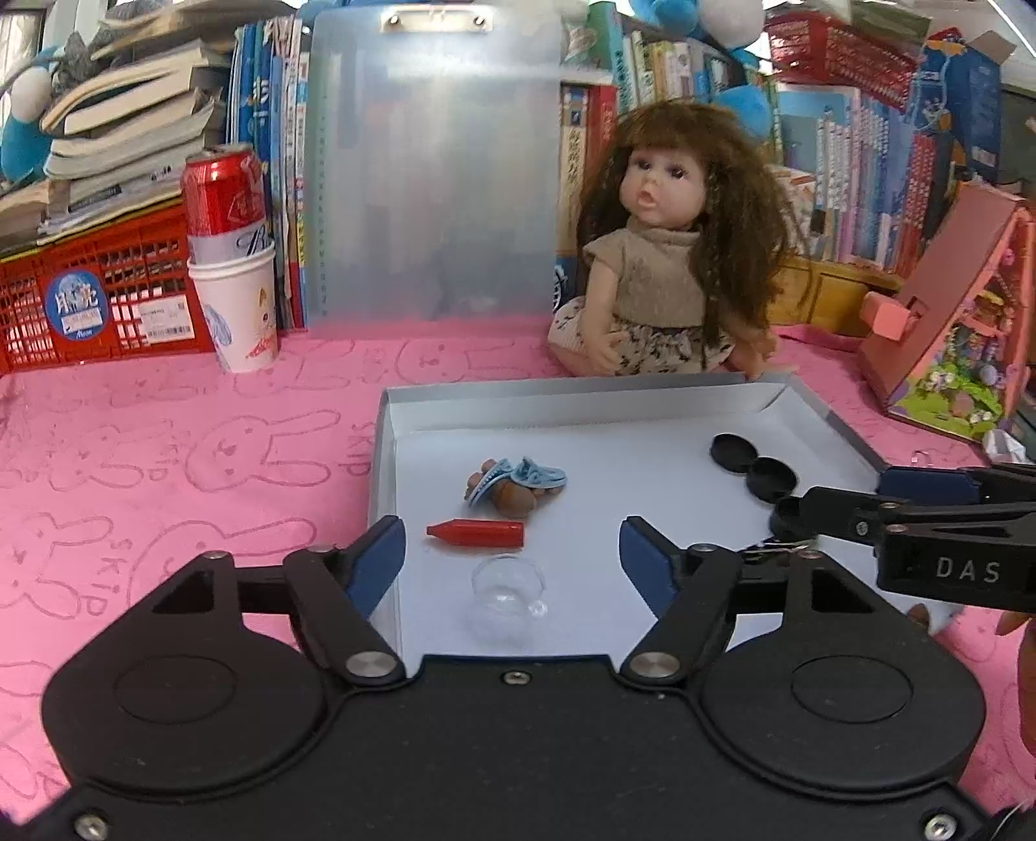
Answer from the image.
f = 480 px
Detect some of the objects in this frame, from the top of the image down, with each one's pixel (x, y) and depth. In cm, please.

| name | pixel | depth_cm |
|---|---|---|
| book | [608, 51] | 37.0 |
| book | [643, 59] | 39.4 |
| book | [602, 106] | 37.4 |
| book | [573, 147] | 38.7 |
| red soda can | [223, 190] | 27.1 |
| doll | [684, 236] | 34.0 |
| white paper cup | [236, 297] | 32.1 |
| white shallow box | [626, 447] | 29.7 |
| small brown toy | [513, 500] | 23.7 |
| red crayon | [467, 533] | 22.2 |
| clear plastic cup | [508, 590] | 20.4 |

